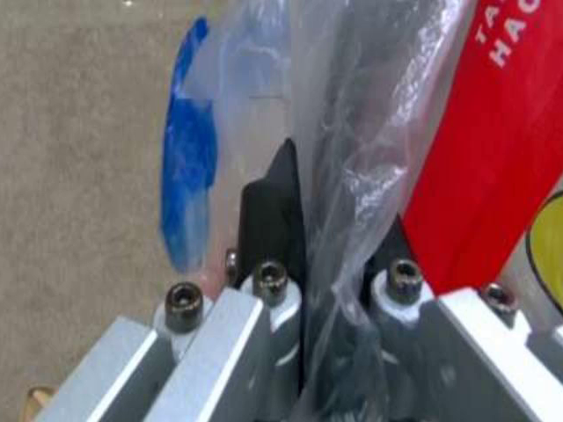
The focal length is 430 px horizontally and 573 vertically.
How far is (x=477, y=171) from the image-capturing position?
0.091 m

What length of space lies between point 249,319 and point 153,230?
0.472 metres

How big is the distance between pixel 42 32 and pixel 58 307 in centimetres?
28.3

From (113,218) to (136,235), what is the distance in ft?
0.104

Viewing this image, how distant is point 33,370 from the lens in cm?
43.2

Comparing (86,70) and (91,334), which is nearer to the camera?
(91,334)

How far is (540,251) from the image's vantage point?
0.190m

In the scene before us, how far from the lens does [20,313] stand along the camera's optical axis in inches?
17.39

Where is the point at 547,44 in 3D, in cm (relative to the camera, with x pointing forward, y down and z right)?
(7.5, -2.2, 4.7)

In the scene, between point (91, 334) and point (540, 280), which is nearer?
point (540, 280)

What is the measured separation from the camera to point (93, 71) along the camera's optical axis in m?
0.563

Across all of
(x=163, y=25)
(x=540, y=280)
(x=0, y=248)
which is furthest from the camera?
(x=163, y=25)

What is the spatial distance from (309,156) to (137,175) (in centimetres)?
46.8

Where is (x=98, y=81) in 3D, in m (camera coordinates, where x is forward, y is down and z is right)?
(0.561, -0.131, -0.246)

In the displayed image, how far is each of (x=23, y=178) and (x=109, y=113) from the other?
12.1cm

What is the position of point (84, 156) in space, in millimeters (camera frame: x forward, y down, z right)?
(521, -51, -244)

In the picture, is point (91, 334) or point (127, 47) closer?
point (91, 334)

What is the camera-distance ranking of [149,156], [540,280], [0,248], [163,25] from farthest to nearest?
[163,25] > [149,156] > [0,248] > [540,280]

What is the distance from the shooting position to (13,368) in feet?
1.393

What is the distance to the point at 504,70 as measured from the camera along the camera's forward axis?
0.081 meters

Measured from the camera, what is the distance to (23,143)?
1.627 ft

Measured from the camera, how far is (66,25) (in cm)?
56.7

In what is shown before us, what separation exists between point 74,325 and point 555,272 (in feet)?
1.445
